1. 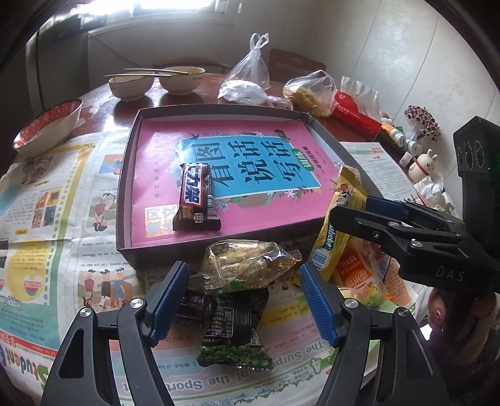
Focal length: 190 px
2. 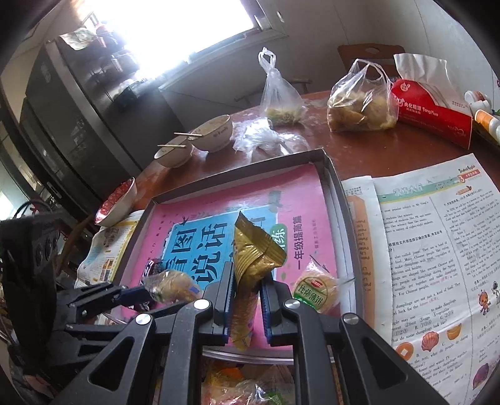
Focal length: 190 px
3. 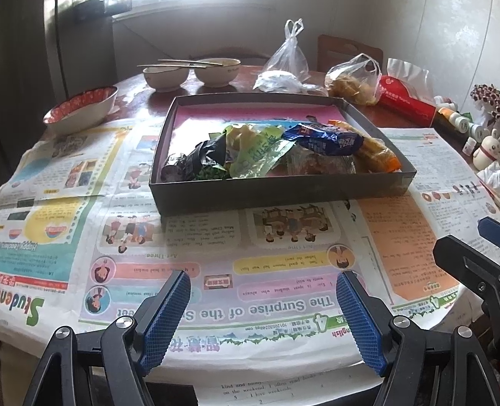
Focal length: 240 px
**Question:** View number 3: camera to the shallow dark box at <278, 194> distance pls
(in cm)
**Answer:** From the lens, the shallow dark box at <278, 194> is about 22.7 centimeters away.

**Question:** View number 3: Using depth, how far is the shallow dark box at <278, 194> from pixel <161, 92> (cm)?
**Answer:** The segment joining the shallow dark box at <278, 194> and pixel <161, 92> has a length of 43.6 centimeters.

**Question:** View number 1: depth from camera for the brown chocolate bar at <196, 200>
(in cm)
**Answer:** Relative to the camera, the brown chocolate bar at <196, 200> sits at a depth of 16.4 centimeters.

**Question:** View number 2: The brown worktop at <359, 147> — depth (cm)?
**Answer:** The brown worktop at <359, 147> sits 25.5 centimeters from the camera.

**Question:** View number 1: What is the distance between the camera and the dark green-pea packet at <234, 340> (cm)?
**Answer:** The range from the camera to the dark green-pea packet at <234, 340> is 10.3 centimeters.

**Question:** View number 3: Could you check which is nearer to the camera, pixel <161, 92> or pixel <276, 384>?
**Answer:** Of pixel <161, 92> and pixel <276, 384>, nearest the camera position is pixel <276, 384>.

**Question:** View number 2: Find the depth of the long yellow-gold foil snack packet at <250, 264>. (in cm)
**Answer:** Looking through the camera, the long yellow-gold foil snack packet at <250, 264> is about 9.9 centimeters away.

